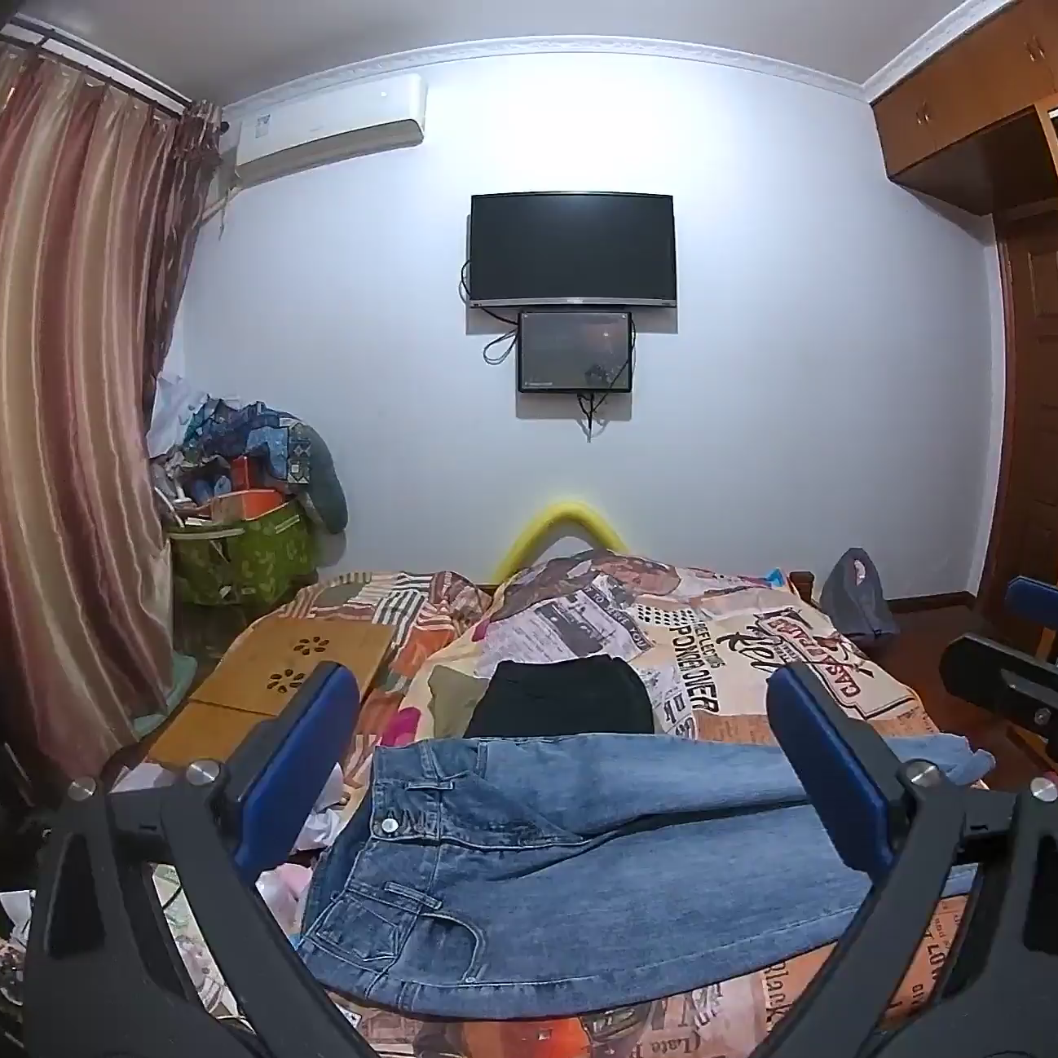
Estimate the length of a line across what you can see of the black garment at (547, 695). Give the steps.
Physical size ≈ 22.6 cm
Edges: (481, 698), (646, 693)
Apparent size = √((646 - 481)² + (698 - 693)²) = 165 px
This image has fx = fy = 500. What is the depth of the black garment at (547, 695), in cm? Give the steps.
Depth = focal length · physical size / apparent size = 500 · 22.6 / 165 = 68.5 cm
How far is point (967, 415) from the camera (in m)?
1.746
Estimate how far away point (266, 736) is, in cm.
8.4
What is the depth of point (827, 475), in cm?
182.5
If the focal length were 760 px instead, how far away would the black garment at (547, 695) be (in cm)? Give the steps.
Depth = focal length · physical size / apparent size = 760 · 22.6 / 165 = 104.1 cm
